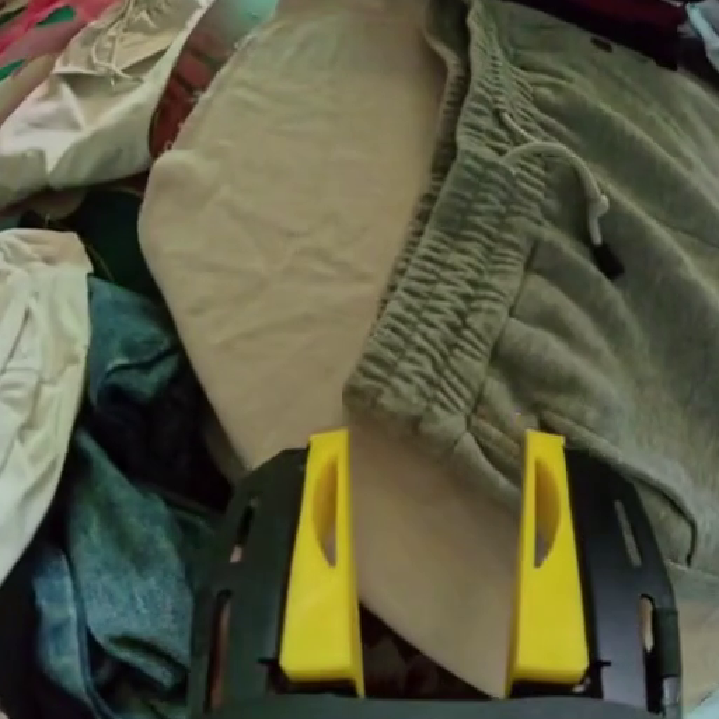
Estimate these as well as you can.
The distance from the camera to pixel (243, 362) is 0.274 m.
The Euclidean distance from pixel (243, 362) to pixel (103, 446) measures 0.125 m.
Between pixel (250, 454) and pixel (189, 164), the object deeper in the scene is pixel (189, 164).
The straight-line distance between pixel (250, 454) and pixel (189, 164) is 0.249 m.
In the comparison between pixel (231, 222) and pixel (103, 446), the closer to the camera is pixel (103, 446).
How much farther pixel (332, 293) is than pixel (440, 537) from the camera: 0.047 m.
